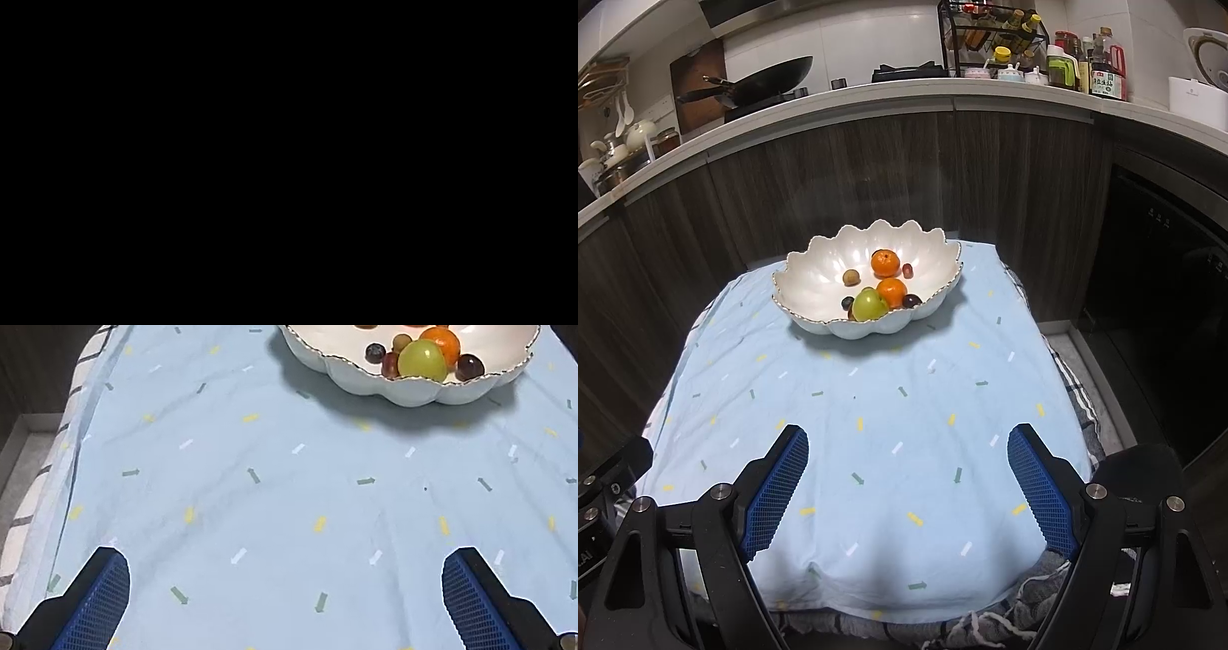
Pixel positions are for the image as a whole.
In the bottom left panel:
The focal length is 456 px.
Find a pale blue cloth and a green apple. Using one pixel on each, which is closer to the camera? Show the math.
Pale blue cloth: pixel (292, 519), depth: about 33.3 cm
Green apple: pixel (420, 361), depth: about 40.0 cm
Comparison: 33.3 < 40.0
Answer: pale blue cloth
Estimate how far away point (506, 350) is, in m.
0.44
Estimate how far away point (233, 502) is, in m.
0.34
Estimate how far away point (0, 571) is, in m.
0.29
